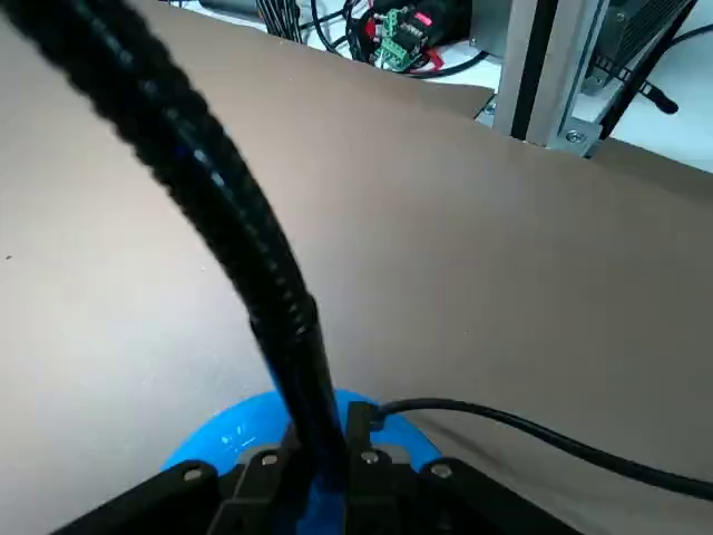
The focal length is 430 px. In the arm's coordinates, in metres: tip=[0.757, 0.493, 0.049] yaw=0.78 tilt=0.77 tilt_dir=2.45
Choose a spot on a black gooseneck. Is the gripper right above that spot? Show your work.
Black gooseneck: at (262, 246)
Spot straight below the gripper: (334, 420)
Offset right in the picture ≈ 0.008 m (measured in the arm's xy plane; from this camera angle, the point appears left of the landing spot)
Offset up in the picture ≈ -0.013 m (measured in the arm's xy plane; from this camera angle, the point appears above the landing spot)
Picture right, in the arm's axes = (cos(yaw), sin(yaw)) = (cos(0.78), sin(0.78)) = (0.711, 0.703)
Picture up, in the arm's axes = (-sin(yaw), cos(yaw)) = (-0.703, 0.711)
Move = offset right · picture right + offset up · picture up = 0.008 · (0.711, 0.703) + (-0.013) · (-0.703, 0.711) = (0.015, -0.004) m
Goal = tip + move = (0.757, 0.493) + (0.015, -0.004) = (0.772, 0.489) m
Distance to move = √(0.015² + (-0.004)²) = 0.016 m
Lined up (within 0.02 m)? 0.016 < 0.02, so yes
